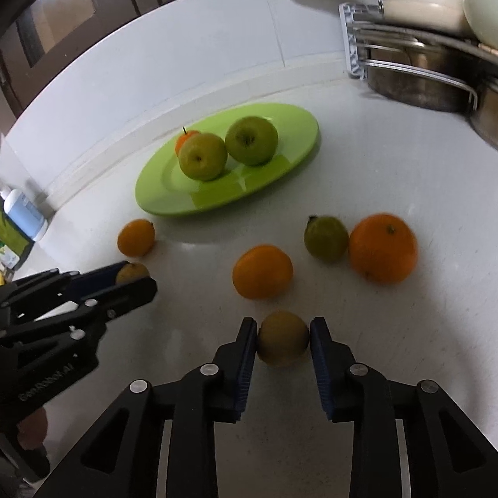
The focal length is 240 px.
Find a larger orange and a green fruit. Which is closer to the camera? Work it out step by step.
Larger orange: pixel (383, 249), depth ≈ 11.6 cm
Green fruit: pixel (325, 238), depth ≈ 13.8 cm
Depths: 11.6 < 13.8
Closer to the camera: larger orange
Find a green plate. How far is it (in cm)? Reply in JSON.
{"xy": [163, 198], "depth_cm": 21.2}
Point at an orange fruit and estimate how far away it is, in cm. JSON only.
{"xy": [136, 237], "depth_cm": 17.7}
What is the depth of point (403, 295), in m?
0.130
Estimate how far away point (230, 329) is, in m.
0.141
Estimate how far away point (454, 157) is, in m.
0.190
